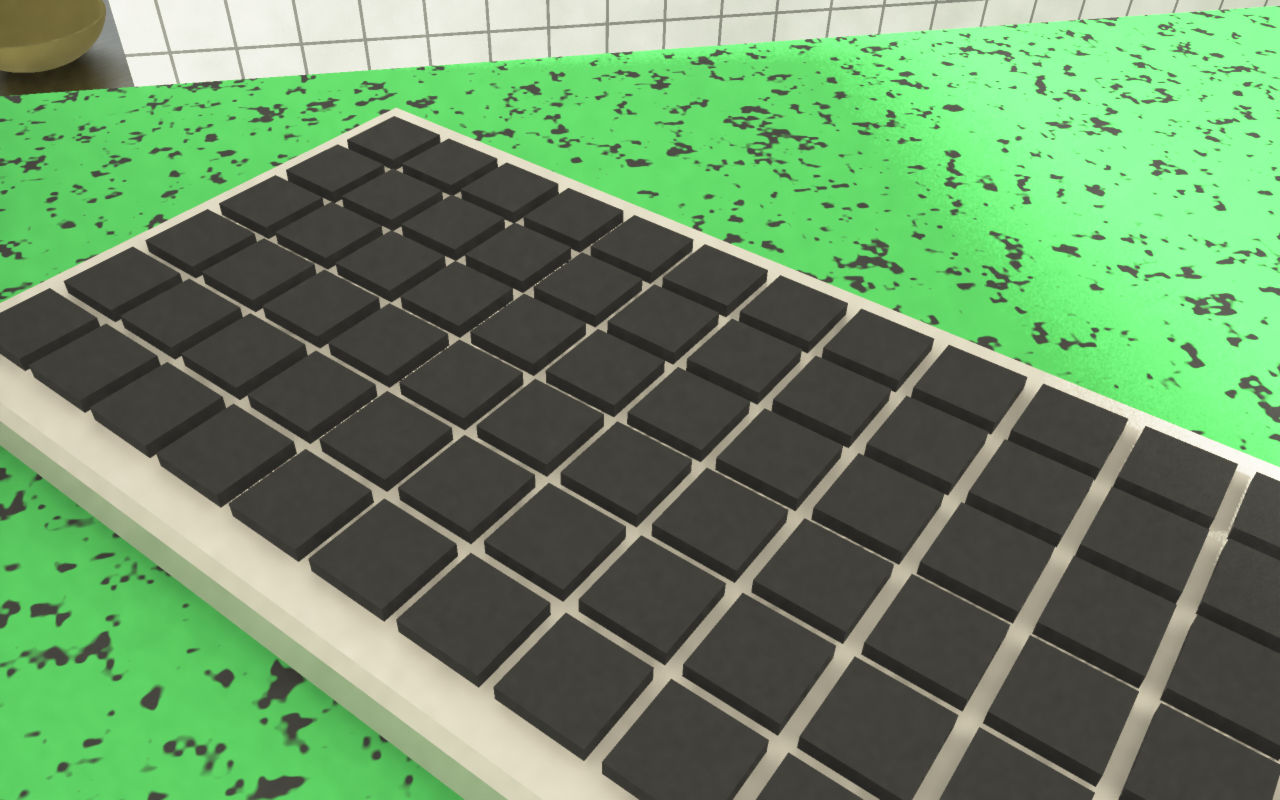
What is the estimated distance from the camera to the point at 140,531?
178 mm

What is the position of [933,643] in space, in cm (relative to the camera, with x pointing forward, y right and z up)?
(15.7, 4.3, -3.6)

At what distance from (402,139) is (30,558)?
13.0 cm

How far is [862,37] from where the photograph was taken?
0.360 m

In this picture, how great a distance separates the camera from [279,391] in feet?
0.637

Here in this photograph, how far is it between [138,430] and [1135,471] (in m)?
0.172

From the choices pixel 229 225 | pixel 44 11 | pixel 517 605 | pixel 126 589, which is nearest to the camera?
pixel 517 605

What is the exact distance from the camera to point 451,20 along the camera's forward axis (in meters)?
0.593

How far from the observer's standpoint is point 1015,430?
0.191 m

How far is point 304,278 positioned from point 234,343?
0.083 feet

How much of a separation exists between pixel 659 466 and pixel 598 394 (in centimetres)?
2.1

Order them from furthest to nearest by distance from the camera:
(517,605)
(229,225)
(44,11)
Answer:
1. (44,11)
2. (229,225)
3. (517,605)

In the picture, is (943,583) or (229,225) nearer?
(943,583)

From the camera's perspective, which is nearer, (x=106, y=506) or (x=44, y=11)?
(x=106, y=506)

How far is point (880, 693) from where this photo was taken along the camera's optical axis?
0.493ft

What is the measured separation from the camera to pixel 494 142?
0.300 metres

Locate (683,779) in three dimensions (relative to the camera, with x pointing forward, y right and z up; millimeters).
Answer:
(140, 6, -49)

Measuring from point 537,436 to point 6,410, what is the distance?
9.7 cm

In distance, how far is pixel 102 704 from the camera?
16.5cm

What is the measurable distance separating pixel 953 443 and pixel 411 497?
94 millimetres

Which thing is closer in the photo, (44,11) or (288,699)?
(288,699)

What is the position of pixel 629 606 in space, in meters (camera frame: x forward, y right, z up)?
(0.160, -0.002, -0.031)

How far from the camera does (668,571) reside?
165 mm
